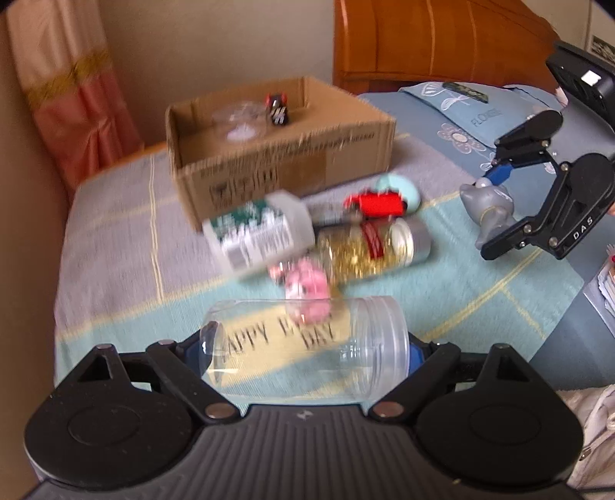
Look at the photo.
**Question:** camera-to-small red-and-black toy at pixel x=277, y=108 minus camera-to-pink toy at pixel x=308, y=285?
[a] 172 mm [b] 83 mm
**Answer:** [a]

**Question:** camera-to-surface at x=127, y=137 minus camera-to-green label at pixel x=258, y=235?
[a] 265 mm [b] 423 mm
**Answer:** [b]

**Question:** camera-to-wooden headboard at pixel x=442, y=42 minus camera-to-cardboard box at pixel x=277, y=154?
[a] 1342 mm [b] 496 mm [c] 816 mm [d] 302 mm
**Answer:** [b]

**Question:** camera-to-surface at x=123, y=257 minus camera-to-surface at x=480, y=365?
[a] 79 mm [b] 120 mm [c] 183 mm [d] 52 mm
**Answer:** [c]

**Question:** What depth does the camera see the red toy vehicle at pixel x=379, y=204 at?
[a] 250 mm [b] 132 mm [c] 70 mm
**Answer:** [a]

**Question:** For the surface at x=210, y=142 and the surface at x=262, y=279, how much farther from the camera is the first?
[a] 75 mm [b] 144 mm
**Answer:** [b]

